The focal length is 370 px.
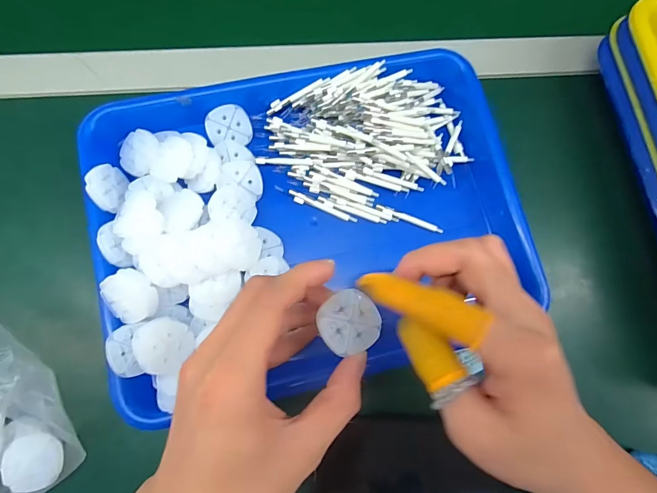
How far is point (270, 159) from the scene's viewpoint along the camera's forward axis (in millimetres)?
312

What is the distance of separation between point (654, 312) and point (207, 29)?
853mm

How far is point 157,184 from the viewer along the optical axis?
0.28 m

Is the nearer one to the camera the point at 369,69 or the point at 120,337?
the point at 120,337

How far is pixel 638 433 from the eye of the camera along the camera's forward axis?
1.040 feet

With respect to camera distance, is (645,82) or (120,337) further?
(645,82)

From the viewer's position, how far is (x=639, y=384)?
32.3cm

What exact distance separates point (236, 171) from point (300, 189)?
0.05 metres

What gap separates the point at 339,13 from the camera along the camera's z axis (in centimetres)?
80.3

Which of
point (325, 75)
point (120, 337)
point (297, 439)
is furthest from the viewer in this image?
point (325, 75)

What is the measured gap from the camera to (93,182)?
0.880 feet

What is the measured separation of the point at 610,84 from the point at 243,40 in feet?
2.32

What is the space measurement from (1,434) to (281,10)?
0.83 m

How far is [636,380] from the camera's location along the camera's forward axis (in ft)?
1.06

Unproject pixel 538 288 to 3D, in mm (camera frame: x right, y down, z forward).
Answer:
(166, 33, 296)

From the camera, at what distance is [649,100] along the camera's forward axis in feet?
1.01

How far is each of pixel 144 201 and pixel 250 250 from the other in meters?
0.09

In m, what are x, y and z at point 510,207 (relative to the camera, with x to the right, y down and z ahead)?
(0.150, -0.032, 0.310)

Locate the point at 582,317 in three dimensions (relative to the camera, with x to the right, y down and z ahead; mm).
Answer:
(222, 62, 328)

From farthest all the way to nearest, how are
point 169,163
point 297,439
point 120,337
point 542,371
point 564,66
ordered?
point 564,66, point 169,163, point 120,337, point 297,439, point 542,371

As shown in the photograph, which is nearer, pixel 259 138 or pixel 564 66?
pixel 259 138

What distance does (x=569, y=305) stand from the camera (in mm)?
324

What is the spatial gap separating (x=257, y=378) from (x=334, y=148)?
195 millimetres
